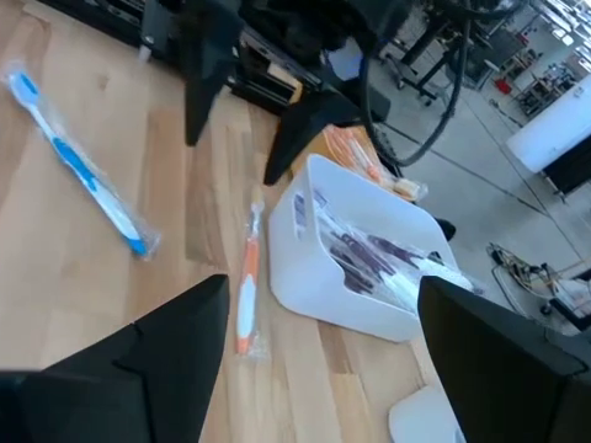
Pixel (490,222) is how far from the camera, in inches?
148.4 inches.
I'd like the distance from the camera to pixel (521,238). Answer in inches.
156.0 inches.
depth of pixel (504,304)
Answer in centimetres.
285.8 centimetres.
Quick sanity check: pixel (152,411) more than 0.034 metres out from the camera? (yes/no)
Yes.
